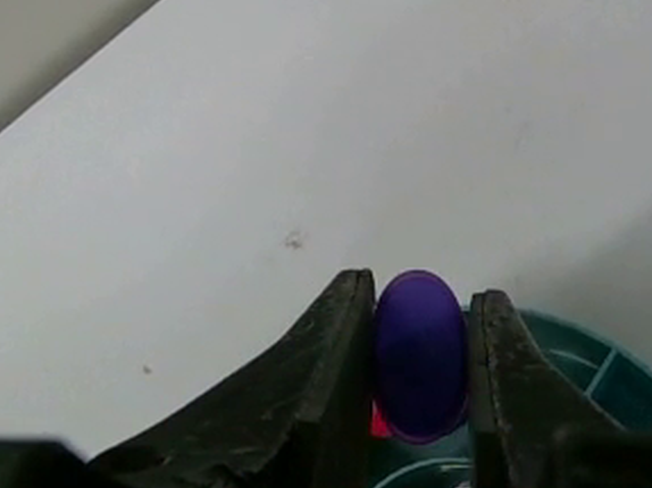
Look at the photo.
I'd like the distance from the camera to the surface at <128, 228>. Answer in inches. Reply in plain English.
The surface at <128, 228> is at a depth of 16.3 in.
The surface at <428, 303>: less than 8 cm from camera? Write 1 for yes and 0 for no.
0
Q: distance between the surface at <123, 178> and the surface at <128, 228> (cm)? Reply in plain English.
As the crow flies, the surface at <123, 178> to the surface at <128, 228> is 2.4 cm.
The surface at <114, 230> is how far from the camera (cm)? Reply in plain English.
The surface at <114, 230> has a depth from the camera of 41.5 cm.
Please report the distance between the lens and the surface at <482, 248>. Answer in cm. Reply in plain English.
The surface at <482, 248> is at a depth of 35.7 cm.
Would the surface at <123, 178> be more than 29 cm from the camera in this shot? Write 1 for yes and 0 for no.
1
